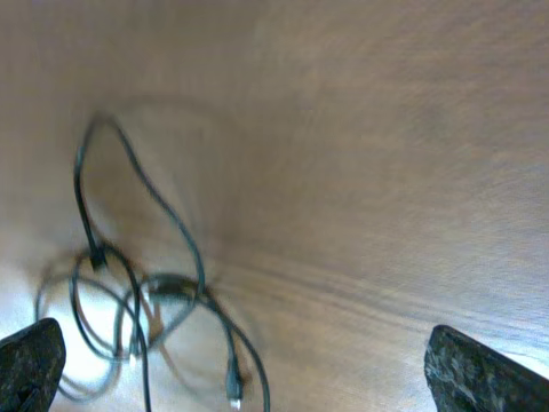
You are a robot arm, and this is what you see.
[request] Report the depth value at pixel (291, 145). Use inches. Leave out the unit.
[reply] 12.3
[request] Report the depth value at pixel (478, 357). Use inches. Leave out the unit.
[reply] 3.1
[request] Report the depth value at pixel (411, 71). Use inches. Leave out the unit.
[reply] 10.9
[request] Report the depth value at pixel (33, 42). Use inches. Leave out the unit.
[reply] 15.8
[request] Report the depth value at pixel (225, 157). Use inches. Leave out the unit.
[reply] 13.2
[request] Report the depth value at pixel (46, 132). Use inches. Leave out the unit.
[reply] 16.1
